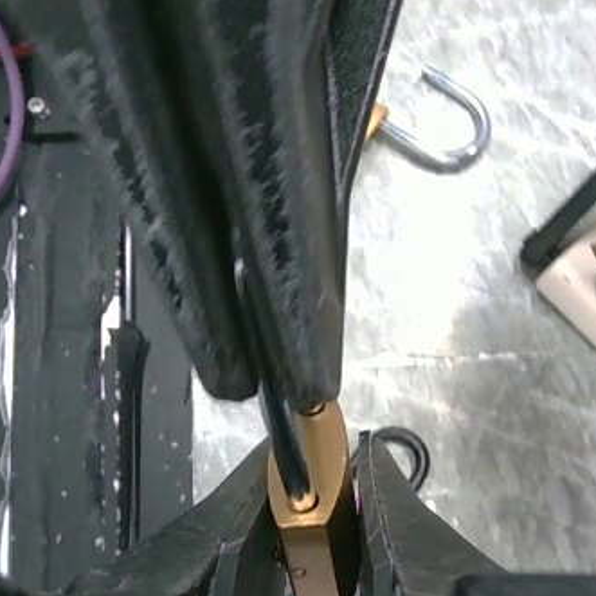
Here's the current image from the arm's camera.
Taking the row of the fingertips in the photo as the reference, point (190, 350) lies above it.
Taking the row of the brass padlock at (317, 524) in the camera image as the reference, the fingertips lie above it.
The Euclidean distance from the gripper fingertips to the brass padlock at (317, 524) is 0.042 m.
